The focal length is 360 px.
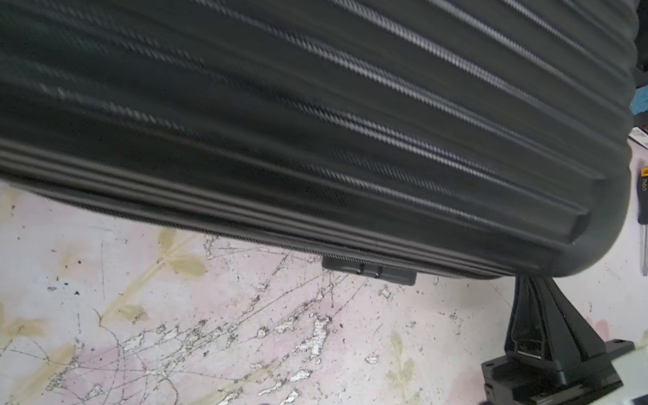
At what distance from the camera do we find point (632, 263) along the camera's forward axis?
49.2 centimetres

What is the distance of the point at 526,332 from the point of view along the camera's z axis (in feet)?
0.893

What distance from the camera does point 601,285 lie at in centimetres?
46.5

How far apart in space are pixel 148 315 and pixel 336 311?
156 millimetres

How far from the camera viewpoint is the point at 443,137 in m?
0.142

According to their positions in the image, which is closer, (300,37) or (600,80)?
(300,37)

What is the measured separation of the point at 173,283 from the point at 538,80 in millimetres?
292

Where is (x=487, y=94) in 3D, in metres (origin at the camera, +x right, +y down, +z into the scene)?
(0.069, -0.042, 0.146)

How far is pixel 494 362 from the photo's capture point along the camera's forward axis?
0.280 m

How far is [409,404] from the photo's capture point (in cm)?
35.8

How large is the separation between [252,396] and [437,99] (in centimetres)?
28.5

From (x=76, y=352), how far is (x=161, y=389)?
6.4 cm

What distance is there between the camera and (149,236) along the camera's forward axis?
31.3 cm

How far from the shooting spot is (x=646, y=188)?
0.498 m

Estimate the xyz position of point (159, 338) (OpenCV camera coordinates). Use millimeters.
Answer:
(-128, 102, 305)

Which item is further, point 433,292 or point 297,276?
point 433,292

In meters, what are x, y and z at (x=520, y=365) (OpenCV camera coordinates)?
(0.156, 0.121, 0.263)

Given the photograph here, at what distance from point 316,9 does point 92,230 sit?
0.259m

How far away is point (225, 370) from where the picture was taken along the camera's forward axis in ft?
1.035

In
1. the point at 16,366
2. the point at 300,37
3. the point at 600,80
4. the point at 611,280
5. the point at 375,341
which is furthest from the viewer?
the point at 611,280

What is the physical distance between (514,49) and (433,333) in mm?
301

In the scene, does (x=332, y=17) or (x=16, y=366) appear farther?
(x=16, y=366)

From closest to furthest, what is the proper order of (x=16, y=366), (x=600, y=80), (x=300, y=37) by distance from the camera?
(x=300, y=37)
(x=600, y=80)
(x=16, y=366)
